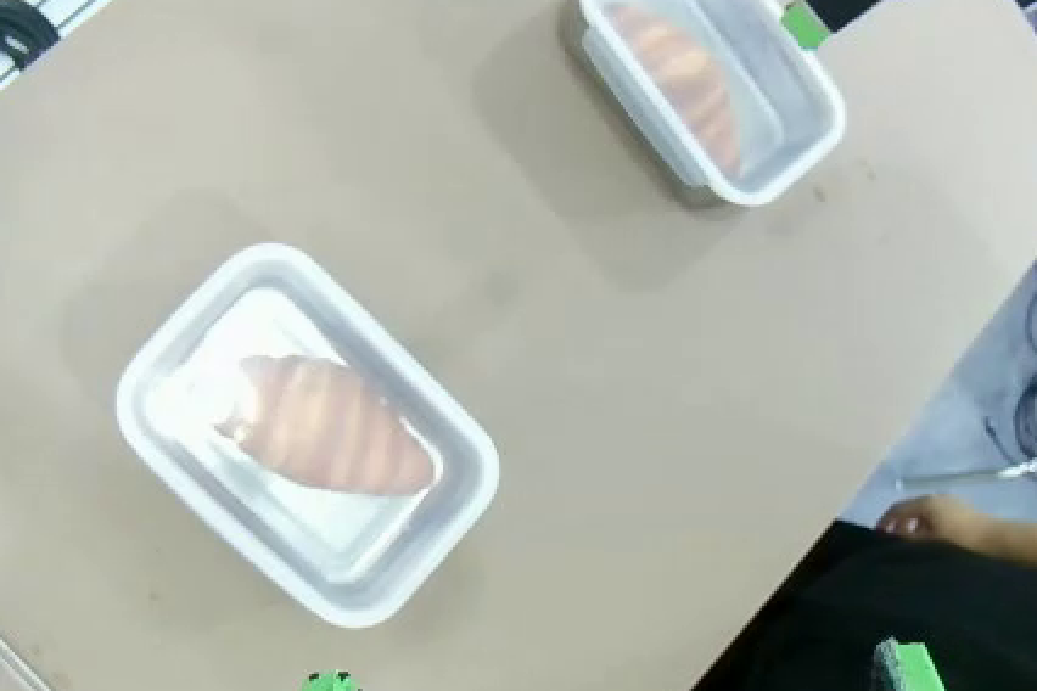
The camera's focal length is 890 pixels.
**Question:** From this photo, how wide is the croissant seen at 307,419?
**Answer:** 6.6 centimeters.

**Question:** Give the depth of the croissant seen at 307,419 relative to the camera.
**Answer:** 45.0 centimeters.

